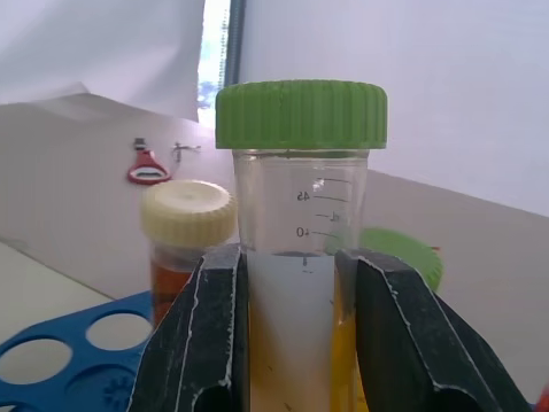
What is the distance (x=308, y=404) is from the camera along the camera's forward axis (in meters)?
0.088

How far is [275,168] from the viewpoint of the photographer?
0.267ft

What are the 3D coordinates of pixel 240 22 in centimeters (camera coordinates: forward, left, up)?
(86.5, 6.5, 35.4)

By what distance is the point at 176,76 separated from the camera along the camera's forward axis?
2.979 feet

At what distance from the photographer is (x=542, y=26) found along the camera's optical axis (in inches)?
25.32

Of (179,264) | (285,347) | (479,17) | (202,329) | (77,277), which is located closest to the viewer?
(202,329)

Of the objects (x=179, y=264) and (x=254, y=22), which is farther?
(x=254, y=22)

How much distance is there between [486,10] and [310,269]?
728 mm

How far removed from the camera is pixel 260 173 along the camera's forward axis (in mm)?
83

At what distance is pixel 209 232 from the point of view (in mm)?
146

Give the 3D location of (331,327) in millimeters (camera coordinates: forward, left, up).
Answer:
(85, -11, -23)

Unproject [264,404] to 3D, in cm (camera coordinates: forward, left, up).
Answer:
(8.8, 0.2, -3.9)

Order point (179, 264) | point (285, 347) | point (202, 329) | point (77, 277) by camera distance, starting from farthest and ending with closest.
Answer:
point (77, 277), point (179, 264), point (285, 347), point (202, 329)

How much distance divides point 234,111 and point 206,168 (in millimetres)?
438

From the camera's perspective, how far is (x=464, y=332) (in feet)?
0.216

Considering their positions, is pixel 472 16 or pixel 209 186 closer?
pixel 209 186

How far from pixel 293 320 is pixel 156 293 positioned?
80mm

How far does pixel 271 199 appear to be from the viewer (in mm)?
83

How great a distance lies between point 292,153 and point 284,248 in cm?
1.8

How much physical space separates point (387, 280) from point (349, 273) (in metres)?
0.011

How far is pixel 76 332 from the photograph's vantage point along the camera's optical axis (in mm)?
166

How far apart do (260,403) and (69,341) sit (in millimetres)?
103
